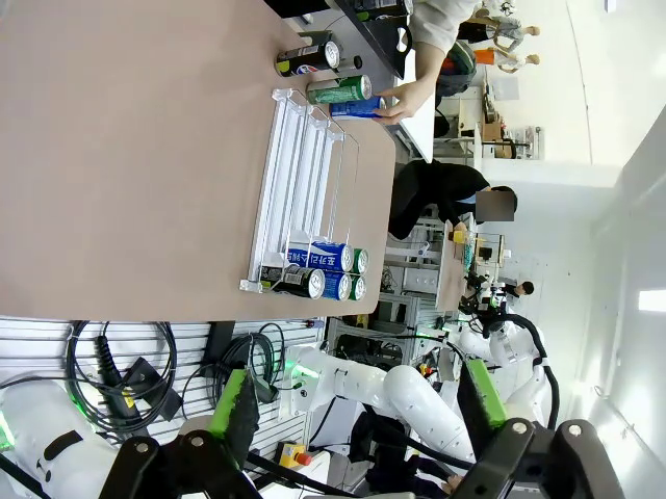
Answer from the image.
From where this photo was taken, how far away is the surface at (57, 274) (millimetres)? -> Maybe 353 millimetres.
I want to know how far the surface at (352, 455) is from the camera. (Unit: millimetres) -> It's roughly 2528 millimetres from the lens.
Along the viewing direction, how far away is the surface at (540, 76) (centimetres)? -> 444.0 centimetres from the camera.
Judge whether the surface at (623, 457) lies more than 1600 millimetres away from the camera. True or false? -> true
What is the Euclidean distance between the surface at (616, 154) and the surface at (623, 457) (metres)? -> Just about 3.739 metres.
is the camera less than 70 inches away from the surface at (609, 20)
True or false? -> false
